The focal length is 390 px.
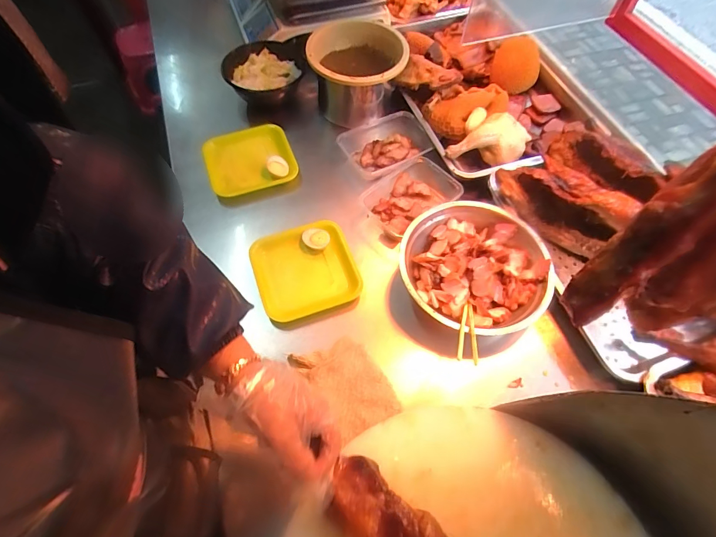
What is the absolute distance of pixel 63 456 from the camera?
17.7 cm

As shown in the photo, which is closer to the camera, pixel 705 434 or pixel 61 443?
pixel 61 443

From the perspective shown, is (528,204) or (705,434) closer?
(705,434)

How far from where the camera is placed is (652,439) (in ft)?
1.234

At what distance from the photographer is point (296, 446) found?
0.339 metres

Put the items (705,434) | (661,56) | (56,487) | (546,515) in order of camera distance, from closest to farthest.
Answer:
(56,487) < (705,434) < (546,515) < (661,56)

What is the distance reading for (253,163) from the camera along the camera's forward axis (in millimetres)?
734

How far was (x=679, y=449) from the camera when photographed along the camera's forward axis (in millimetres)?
357

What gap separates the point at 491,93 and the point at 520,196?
297mm

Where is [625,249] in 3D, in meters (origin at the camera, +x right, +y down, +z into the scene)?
(0.139, -0.010, 0.203)

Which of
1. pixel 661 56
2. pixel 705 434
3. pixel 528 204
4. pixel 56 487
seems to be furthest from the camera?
pixel 661 56

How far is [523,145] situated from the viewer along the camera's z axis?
748mm

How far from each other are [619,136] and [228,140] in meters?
0.730

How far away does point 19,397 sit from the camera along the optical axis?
0.551ft

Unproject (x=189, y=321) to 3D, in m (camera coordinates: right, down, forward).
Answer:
(-0.141, 0.044, 0.326)

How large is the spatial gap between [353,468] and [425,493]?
9.4 cm

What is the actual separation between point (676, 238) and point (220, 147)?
2.383 feet

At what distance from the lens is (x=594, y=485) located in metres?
0.449

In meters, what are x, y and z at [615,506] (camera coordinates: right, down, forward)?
(0.291, 0.269, 0.440)

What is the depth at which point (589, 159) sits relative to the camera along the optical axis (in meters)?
0.680

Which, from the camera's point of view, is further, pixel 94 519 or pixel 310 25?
pixel 310 25

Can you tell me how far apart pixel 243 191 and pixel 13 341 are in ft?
1.889

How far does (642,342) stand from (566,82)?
22.89 inches
